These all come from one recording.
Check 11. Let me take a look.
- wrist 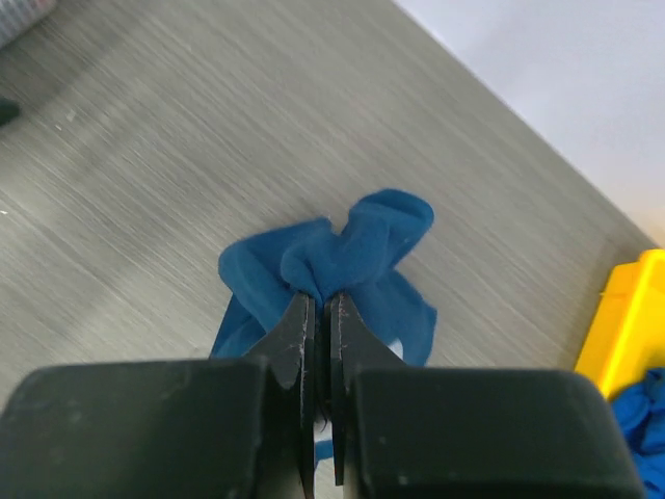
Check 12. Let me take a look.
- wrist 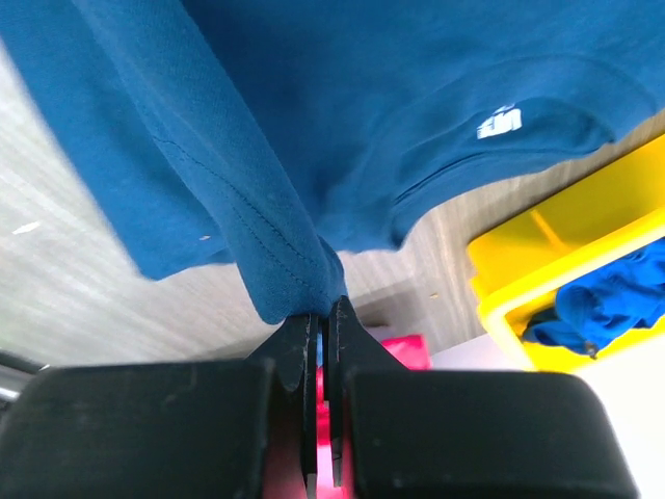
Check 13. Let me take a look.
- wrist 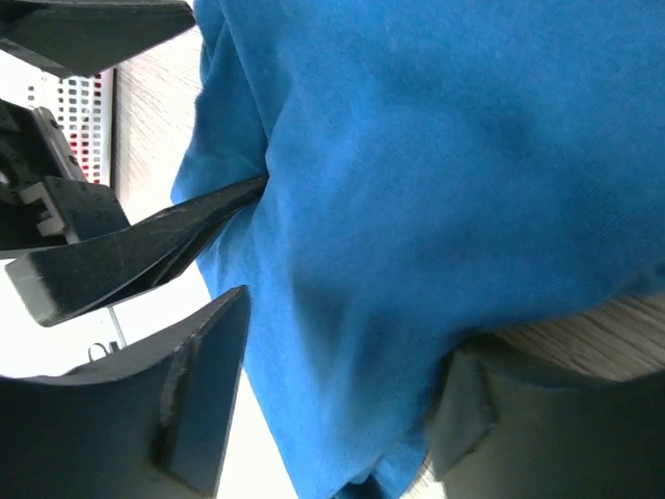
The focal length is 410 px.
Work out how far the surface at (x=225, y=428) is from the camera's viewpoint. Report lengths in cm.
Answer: Approx. 11.3 centimetres
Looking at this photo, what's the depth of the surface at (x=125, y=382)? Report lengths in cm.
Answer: Approx. 6.2 centimetres
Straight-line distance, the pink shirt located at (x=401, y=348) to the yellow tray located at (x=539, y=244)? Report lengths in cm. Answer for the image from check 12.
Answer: Approx. 12.0 centimetres
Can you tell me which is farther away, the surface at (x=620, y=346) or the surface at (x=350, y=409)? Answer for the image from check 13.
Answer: The surface at (x=350, y=409)
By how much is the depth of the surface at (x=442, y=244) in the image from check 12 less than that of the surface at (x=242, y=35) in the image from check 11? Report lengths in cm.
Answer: 16.9 centimetres
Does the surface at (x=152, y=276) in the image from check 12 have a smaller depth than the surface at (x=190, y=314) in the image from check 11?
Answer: Yes
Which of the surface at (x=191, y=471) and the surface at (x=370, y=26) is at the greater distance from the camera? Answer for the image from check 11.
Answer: The surface at (x=370, y=26)
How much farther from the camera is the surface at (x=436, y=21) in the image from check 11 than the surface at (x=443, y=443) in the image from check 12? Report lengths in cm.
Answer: 45.2 centimetres
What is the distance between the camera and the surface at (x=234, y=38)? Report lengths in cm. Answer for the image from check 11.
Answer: Approx. 45.9 centimetres
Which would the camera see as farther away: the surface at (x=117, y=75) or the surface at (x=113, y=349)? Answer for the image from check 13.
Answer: The surface at (x=113, y=349)
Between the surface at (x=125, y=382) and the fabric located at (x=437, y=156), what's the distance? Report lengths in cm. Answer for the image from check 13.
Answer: Approx. 8.1 centimetres
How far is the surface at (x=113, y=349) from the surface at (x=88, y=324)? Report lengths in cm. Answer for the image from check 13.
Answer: Approx. 5.3 centimetres
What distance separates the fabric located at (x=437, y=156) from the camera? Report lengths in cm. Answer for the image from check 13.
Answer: Approx. 9.9 centimetres
